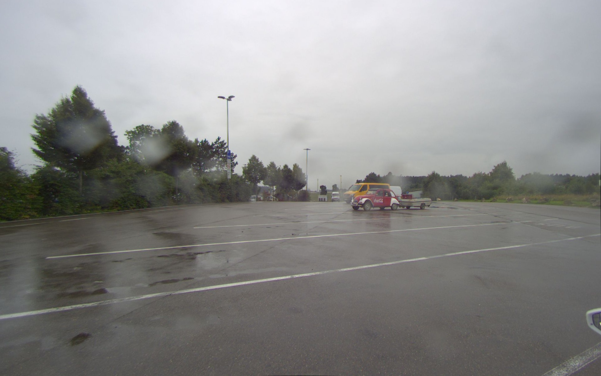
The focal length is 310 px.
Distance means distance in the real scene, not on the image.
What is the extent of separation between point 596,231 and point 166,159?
2403 centimetres

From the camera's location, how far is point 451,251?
7.29 metres

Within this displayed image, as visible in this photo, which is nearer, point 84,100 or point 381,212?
point 84,100

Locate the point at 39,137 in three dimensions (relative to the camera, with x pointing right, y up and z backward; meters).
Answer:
(-13.22, 2.57, -15.50)

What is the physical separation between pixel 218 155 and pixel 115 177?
41.6m

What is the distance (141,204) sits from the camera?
66.1ft

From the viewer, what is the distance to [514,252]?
7.51 m

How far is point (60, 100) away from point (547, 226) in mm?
23871

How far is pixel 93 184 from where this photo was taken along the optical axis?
1702 cm

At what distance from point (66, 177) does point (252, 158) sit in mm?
22208

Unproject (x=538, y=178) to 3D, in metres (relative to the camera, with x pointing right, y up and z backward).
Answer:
(51.46, 2.53, -67.20)

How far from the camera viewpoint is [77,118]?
15927mm

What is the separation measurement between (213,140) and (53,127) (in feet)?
149

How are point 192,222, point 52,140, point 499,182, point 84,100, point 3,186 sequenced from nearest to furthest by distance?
point 192,222, point 3,186, point 52,140, point 84,100, point 499,182

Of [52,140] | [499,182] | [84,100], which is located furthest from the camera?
[499,182]

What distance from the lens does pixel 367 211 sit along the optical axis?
20932mm

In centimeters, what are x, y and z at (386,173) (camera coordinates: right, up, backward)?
(1593, 302, -5894)

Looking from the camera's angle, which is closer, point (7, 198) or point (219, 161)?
point (7, 198)

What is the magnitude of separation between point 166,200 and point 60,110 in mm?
8386

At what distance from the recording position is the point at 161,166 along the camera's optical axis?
23.3 m

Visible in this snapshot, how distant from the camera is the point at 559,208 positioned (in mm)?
22841

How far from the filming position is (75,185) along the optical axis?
54.1 ft

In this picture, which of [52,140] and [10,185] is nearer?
[10,185]
